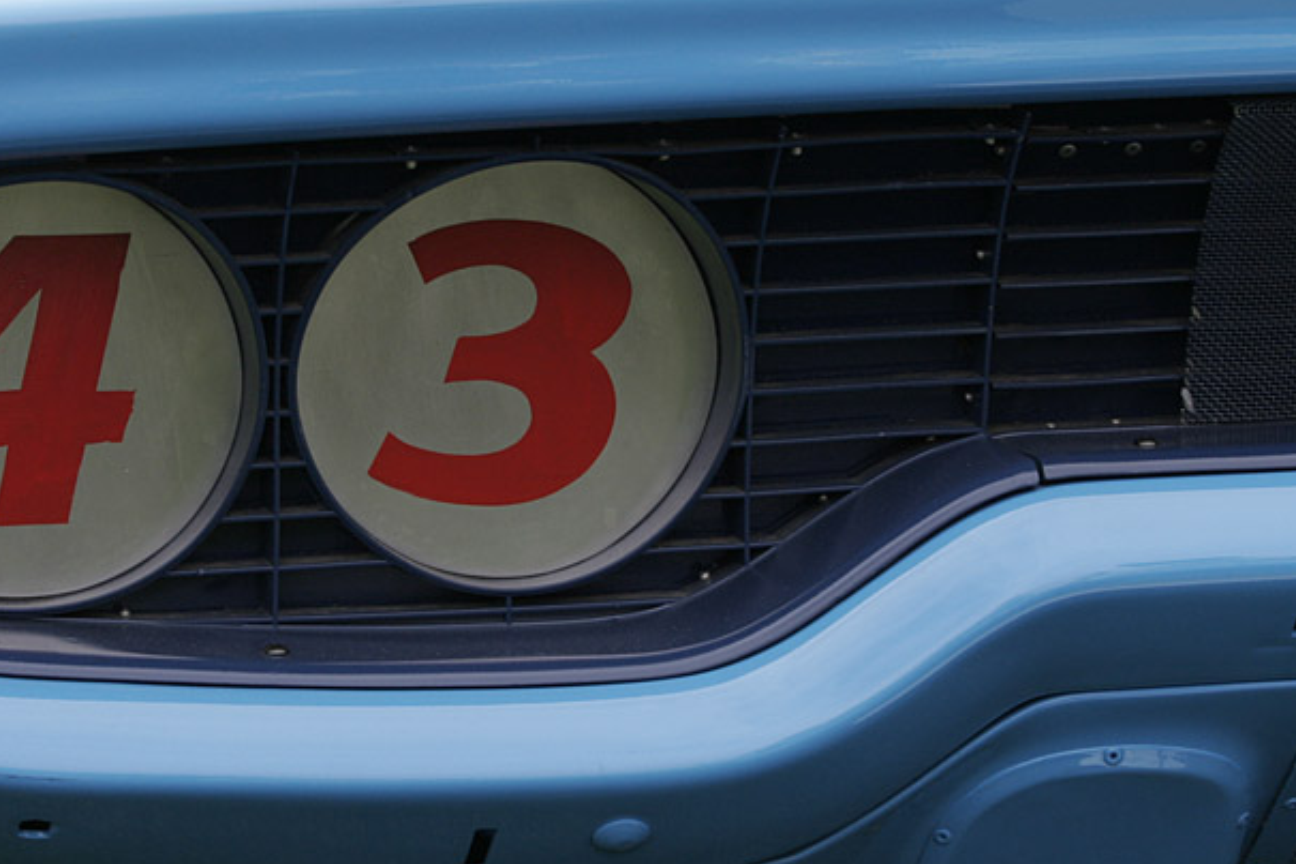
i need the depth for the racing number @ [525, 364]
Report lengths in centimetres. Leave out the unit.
95.2
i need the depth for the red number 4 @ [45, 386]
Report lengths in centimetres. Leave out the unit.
92.4
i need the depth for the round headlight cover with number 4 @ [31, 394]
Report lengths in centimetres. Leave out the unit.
92.3
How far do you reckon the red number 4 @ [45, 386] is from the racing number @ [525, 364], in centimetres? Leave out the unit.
15.0
